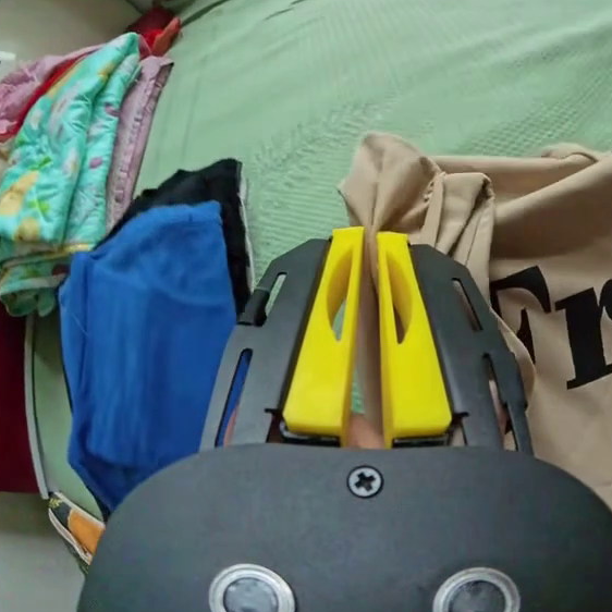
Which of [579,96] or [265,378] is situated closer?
[265,378]

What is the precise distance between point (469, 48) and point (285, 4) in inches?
17.68

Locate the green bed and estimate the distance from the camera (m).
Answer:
[454,24], 0.242 m

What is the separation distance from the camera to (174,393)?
0.26 metres

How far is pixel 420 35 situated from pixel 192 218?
355 mm

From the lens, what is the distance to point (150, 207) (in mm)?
309

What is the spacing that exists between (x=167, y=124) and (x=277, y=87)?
286 millimetres

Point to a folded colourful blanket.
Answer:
(57,178)

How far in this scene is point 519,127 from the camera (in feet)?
0.65

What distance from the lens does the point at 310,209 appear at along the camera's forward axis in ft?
0.96

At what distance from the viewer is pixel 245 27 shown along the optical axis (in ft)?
1.56

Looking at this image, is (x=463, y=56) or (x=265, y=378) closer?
(x=265, y=378)

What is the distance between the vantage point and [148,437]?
27.0cm

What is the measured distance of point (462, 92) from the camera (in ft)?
0.75

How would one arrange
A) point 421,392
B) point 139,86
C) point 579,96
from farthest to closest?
point 139,86 → point 579,96 → point 421,392

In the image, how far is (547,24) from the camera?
0.18m

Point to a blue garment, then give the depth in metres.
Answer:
(144,341), 0.271 metres

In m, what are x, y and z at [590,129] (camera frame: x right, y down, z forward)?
(0.262, -0.158, 0.165)

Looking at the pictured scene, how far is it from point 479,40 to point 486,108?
120 millimetres

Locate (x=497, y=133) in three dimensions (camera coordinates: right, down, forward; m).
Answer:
(0.171, -0.156, 0.210)
